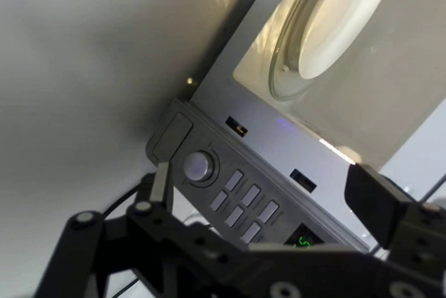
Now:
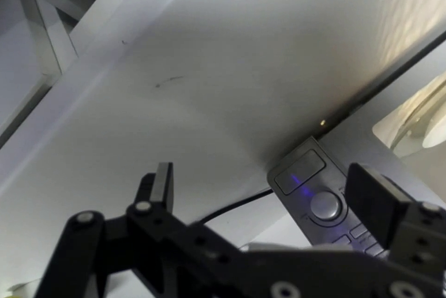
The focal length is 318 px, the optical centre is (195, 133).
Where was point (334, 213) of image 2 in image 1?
[205, 172]
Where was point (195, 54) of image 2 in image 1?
out of view
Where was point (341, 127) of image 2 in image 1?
[206, 80]
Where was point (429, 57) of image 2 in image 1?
out of view
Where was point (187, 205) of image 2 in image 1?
[68, 204]
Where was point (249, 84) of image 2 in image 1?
[43, 60]
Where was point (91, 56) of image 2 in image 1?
out of view
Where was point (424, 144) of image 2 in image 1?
[303, 76]
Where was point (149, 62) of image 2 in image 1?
out of view
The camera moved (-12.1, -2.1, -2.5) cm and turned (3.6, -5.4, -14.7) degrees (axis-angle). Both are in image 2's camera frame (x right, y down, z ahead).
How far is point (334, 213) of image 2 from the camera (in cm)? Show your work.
Match in image 1: (205, 172)
Lens distortion: small
Corrected for the turn = (205, 172) rotated by (-3.6, 5.4, 14.7) degrees = (222, 198)
Parallax in x = 222 - 334 = -112 px
Pixels from centre = 222 - 195 = 27 px
Depth = (focal length × move right - pixels from centre × move ahead) / parallax = (318 × (-12.1) - 27 × (-2.5)) / (-112) = (-3847.8 - (-67.5)) / (-112) = -3780.3 / (-112) = 33.8 cm
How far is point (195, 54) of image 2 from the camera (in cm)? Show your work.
Match in image 1: out of view, so can't triangulate
Depth by eye ≈ 22.1 cm
